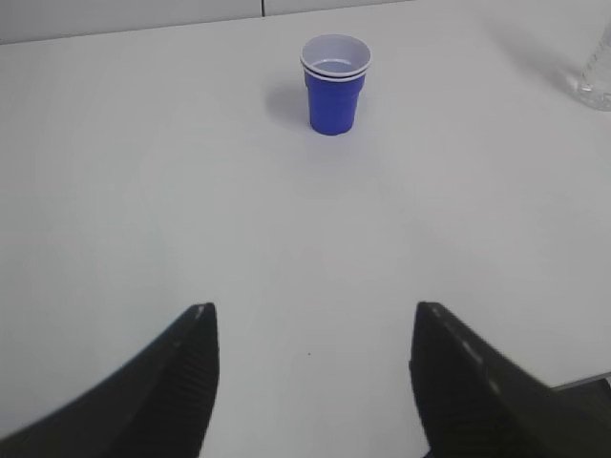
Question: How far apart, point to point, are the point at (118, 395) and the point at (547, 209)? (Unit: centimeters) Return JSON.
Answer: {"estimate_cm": 47.0}

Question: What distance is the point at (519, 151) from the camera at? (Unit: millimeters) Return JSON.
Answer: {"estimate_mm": 514}

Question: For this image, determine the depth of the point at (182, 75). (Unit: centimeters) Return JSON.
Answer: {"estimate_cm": 59.1}

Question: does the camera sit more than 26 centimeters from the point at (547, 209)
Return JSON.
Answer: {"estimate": true}

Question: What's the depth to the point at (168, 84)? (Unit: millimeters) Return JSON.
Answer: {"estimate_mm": 579}

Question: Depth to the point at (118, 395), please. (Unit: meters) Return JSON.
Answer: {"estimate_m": 0.076}

